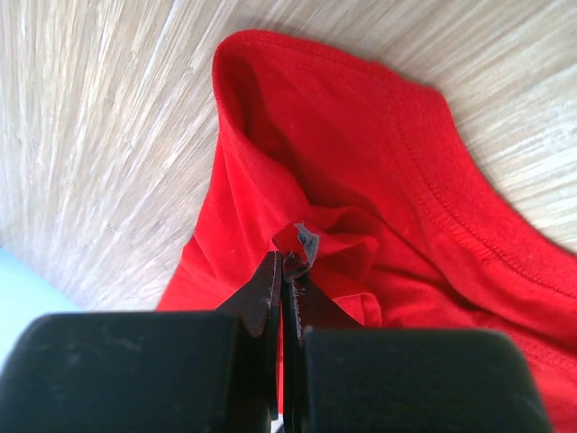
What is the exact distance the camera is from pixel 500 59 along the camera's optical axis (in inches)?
4.35

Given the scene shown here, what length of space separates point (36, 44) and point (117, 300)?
16.18 inches

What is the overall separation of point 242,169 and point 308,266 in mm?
62

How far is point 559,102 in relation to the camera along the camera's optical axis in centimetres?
11.1

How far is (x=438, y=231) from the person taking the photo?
0.152 m

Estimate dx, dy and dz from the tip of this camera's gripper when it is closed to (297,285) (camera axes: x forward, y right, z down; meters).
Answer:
(-0.046, 0.005, 0.002)

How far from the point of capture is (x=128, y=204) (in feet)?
0.989

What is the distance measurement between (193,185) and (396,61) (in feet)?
0.509

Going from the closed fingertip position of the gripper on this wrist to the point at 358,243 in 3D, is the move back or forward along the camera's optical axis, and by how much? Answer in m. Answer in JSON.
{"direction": "forward", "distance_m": 0.035}

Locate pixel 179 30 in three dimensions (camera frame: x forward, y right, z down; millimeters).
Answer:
(160, -50, -85)

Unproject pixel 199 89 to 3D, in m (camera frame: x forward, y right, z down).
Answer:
(0.178, -0.046, -0.064)

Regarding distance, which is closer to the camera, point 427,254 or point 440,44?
point 440,44

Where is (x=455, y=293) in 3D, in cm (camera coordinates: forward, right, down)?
(17.6, 8.3, 3.9)

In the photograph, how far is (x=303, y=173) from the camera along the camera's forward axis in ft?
0.555

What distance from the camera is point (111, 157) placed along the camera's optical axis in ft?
0.862

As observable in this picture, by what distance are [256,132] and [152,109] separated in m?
0.080

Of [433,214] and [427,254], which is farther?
[427,254]

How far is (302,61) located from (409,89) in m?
0.041

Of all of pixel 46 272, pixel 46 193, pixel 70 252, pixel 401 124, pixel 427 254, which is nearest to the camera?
pixel 401 124

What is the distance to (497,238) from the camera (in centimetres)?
14.6

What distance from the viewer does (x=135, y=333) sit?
33 millimetres

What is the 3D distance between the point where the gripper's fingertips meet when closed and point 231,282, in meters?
0.131

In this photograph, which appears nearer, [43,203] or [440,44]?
[440,44]

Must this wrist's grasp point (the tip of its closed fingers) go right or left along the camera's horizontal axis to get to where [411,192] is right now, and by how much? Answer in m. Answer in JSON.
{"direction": "right", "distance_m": 0.053}

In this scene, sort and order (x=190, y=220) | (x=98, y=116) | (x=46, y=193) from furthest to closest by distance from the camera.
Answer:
(x=46, y=193) → (x=190, y=220) → (x=98, y=116)

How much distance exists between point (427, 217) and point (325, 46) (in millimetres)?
80

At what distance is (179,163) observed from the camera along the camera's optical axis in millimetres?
227
